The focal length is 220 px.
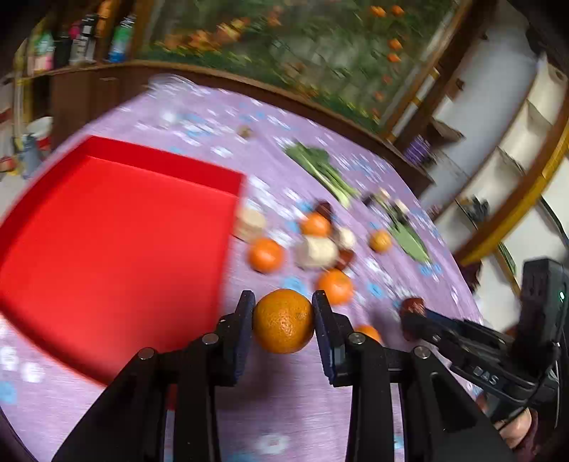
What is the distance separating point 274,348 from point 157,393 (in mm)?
63

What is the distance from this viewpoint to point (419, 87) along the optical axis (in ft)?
3.322

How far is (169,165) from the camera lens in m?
0.224

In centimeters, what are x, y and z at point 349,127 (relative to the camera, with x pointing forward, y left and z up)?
(127.0, -43.5, 74.7)

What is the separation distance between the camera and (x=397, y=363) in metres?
0.063

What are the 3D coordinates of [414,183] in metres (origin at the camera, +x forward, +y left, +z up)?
(1.474, -1.041, 0.448)

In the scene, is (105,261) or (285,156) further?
(285,156)

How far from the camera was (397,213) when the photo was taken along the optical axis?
0.435m

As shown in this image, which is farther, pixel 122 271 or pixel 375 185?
pixel 375 185

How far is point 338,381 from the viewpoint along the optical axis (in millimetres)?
66

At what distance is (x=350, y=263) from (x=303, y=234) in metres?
0.063

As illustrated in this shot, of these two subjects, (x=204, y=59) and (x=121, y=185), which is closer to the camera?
(x=121, y=185)

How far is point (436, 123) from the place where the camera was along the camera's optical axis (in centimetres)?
119.9

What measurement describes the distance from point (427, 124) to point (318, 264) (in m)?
1.716

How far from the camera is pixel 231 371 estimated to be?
64 mm

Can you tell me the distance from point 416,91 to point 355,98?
1.551 ft

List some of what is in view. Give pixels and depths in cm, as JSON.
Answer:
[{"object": "date", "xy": [413, 306], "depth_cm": 17.9}, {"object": "red tray", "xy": [107, 249], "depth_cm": 14.4}]

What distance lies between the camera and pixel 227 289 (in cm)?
17.8
